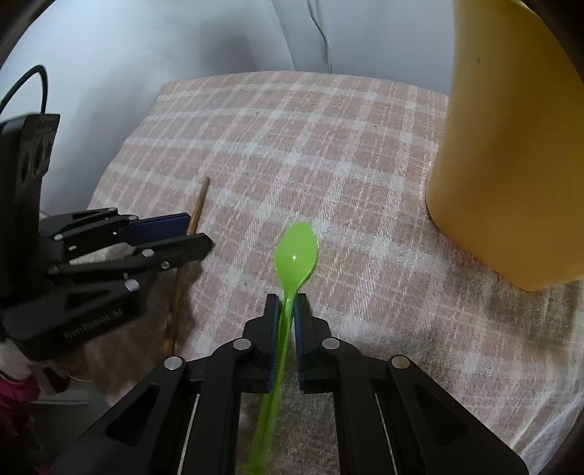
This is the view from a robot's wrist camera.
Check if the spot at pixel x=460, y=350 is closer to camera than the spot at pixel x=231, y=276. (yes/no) Yes
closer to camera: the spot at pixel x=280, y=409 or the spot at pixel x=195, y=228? spot at pixel x=280, y=409
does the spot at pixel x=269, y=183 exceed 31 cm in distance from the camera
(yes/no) No
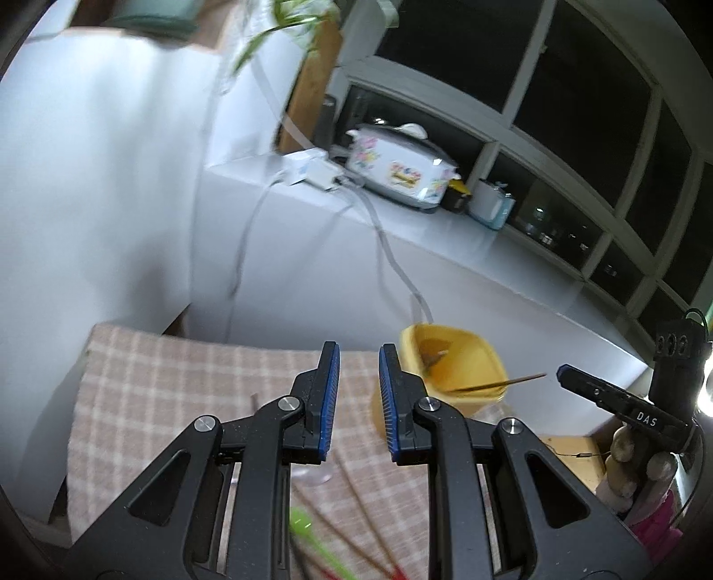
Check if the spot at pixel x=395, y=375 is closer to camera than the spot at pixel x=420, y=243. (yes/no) Yes
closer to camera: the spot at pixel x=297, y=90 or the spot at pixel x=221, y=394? spot at pixel x=221, y=394
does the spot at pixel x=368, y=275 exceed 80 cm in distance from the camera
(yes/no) No
